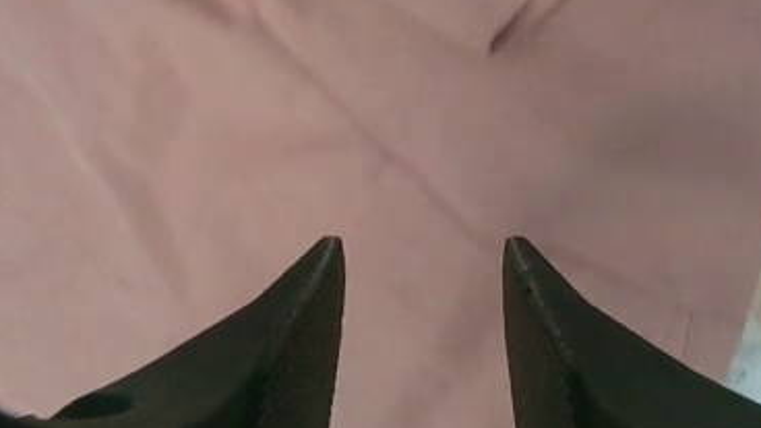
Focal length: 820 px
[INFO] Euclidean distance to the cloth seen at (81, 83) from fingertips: 0.187 m
